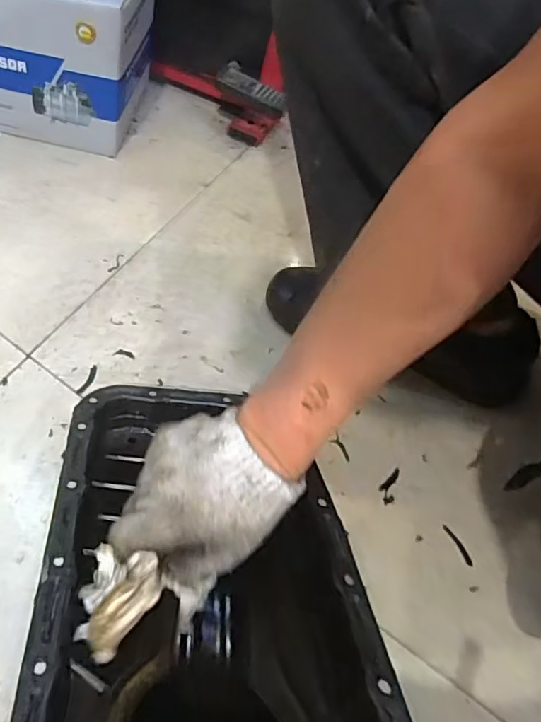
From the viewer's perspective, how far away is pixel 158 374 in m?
0.546

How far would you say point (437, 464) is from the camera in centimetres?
58.5

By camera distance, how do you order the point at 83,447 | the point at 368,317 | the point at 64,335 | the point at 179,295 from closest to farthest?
the point at 368,317, the point at 83,447, the point at 64,335, the point at 179,295

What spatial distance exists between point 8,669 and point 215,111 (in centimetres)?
74.6

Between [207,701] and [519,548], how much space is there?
0.308 metres

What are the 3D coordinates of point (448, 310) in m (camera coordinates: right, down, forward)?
(0.099, -0.037, 0.340)

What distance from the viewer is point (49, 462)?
1.555 ft

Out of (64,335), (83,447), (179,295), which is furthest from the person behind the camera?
(179,295)

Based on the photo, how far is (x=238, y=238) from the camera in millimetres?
666

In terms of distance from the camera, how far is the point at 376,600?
0.511 meters

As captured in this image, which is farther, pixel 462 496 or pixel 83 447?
pixel 462 496

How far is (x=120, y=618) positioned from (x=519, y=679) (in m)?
0.335

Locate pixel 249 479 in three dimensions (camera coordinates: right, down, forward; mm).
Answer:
(-21, 72, 380)

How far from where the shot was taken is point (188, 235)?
0.648 meters

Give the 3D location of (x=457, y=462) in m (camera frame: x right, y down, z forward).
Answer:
(0.168, 0.084, 0.591)

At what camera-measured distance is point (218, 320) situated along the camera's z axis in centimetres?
59.8

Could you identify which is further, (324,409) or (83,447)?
(83,447)

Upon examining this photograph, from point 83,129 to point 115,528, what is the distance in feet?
1.756

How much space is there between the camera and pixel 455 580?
21.18 inches

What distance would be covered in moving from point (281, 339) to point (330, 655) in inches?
11.82

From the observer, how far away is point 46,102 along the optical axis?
60.5cm

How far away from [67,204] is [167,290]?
191mm
